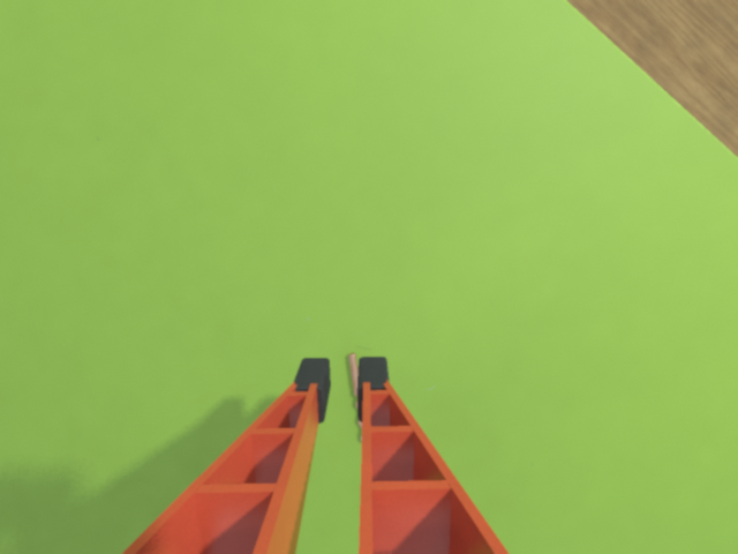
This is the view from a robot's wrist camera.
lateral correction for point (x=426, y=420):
right
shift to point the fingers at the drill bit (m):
right: 0.001, down: 0.035
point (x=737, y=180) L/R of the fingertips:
right
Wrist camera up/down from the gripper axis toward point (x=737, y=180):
up
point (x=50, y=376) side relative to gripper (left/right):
left
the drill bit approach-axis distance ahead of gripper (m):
0.068
